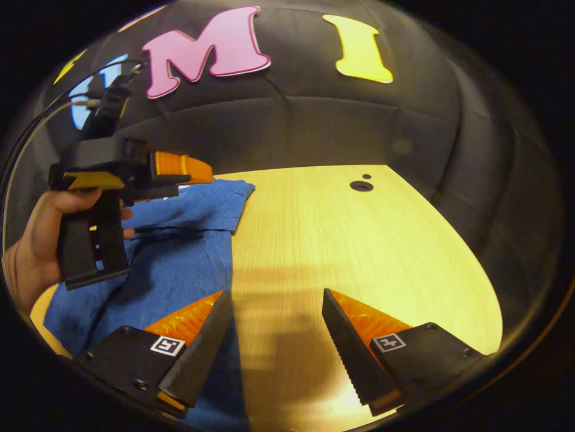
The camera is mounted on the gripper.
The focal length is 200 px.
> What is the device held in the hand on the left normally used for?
It is used for gripping and picking up objects.
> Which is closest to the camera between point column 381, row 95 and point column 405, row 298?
Point column 405, row 298
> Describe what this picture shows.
A wrist-camera view shows two gripper jaws over a light wooden table with blue fabric on it, while a hand holds another black and orange gripper on the left and colourful letters hang on a black backdrop.
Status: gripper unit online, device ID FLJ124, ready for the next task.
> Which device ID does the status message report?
The reported device ID is FLJ124.
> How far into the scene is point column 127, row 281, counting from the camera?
20.2 cm
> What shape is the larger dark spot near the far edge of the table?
Round
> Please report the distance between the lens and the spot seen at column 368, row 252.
24.7 cm
